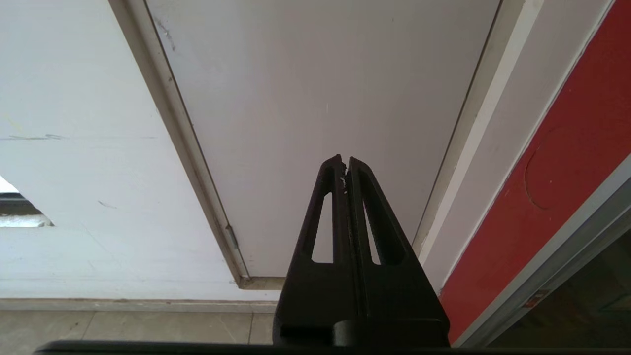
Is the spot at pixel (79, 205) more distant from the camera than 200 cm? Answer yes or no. no
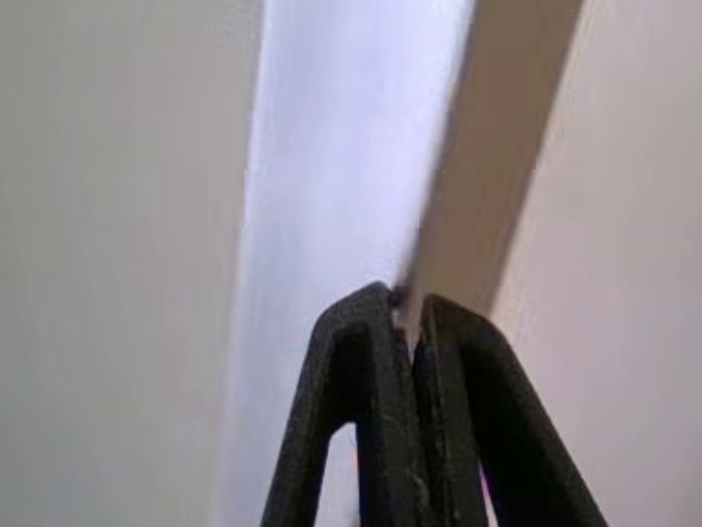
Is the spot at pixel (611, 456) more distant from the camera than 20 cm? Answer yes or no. yes
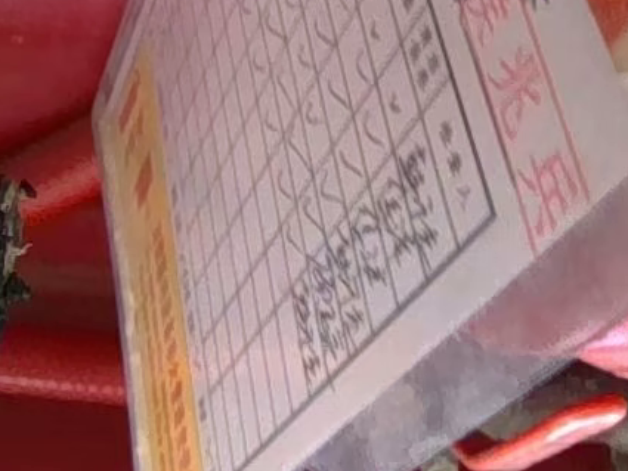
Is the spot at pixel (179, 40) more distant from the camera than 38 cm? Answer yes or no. no
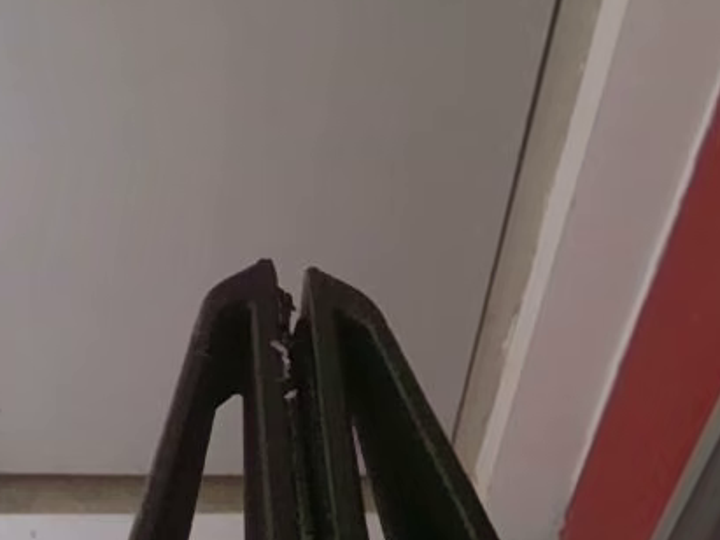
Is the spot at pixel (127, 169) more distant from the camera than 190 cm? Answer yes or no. no
